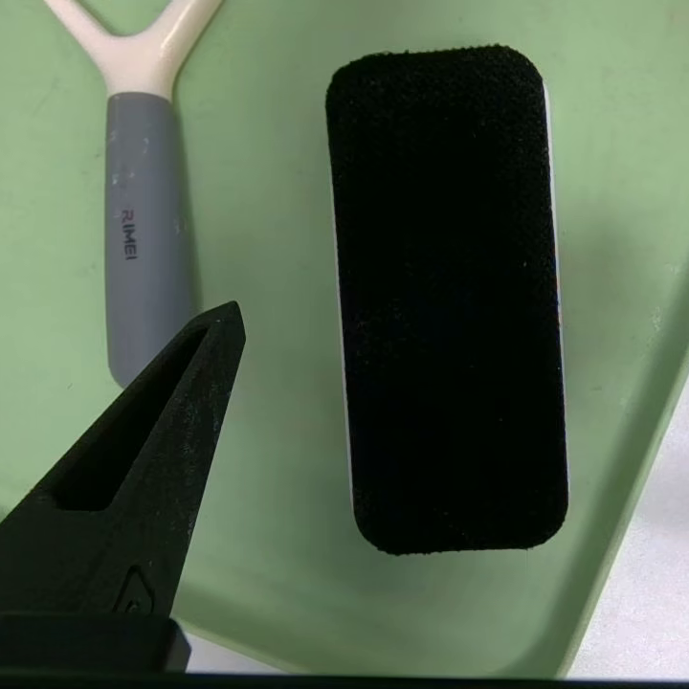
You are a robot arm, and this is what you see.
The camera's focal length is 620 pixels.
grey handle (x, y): <137, 240>
